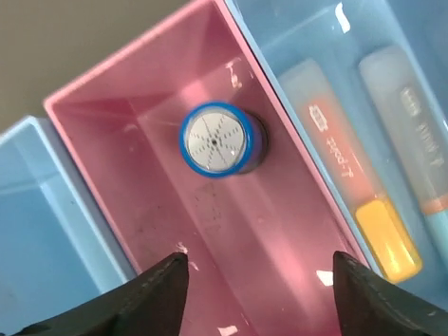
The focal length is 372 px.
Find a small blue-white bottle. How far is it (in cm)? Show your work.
Pixel: (218, 141)
Edges: (222, 103), (222, 176)
Size in pixels = 176 - 103 = 73 px
Actual size: about 2.6 cm
Depth = focal length * actual size / size in pixels = 372 * 2.6 / 73 = 13.2 cm
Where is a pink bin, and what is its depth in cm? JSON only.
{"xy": [279, 298], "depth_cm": 20.4}
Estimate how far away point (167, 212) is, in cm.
17.6
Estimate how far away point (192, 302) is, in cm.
16.1
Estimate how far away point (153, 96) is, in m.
0.174
